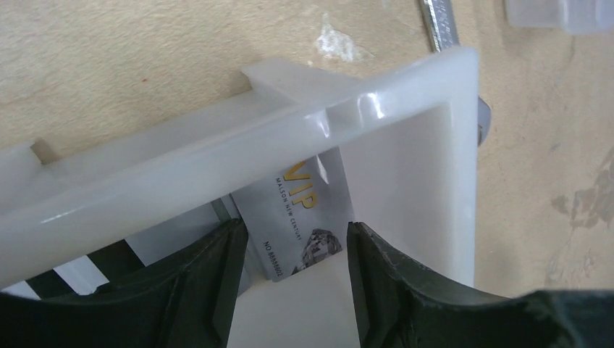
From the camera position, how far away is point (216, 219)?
0.137m

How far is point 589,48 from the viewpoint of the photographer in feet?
0.660

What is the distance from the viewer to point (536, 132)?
214 mm

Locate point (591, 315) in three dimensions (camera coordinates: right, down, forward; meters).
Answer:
(0.029, 0.014, 0.032)

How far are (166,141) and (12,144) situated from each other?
55 millimetres

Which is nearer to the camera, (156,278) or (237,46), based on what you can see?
(156,278)

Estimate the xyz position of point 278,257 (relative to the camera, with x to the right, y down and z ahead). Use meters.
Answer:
(-0.016, 0.041, 0.157)

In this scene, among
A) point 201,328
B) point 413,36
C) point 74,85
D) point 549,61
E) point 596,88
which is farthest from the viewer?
point 596,88

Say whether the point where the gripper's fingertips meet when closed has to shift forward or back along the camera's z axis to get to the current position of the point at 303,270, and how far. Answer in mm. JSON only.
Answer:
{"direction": "forward", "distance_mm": 31}

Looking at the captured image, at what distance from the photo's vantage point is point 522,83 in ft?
0.626

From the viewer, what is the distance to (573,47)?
0.642 ft

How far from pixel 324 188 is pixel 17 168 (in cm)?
11.7

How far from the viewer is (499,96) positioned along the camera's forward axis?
7.39 inches

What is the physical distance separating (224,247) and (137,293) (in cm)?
5.0

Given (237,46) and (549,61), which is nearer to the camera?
(237,46)

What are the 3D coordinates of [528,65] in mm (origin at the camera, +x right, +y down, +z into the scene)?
(132, -66, 187)

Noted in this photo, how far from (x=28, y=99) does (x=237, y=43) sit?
75 millimetres

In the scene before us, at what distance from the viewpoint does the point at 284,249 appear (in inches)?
6.18

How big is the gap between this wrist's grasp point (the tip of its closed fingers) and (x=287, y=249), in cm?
1.6

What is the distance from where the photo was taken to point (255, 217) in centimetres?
14.4

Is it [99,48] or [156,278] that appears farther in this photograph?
[99,48]

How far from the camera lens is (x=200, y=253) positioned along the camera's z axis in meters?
0.099

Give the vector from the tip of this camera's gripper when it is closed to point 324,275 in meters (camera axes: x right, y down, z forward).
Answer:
(0.015, 0.035, 0.036)

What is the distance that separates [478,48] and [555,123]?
0.101m

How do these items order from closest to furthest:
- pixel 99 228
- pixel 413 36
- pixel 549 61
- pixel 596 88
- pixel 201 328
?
1. pixel 99 228
2. pixel 201 328
3. pixel 413 36
4. pixel 549 61
5. pixel 596 88

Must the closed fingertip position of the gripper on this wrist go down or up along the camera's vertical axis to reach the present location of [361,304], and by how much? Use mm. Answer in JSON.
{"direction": "down", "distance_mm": 21}

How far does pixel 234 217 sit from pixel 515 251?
0.811 feet
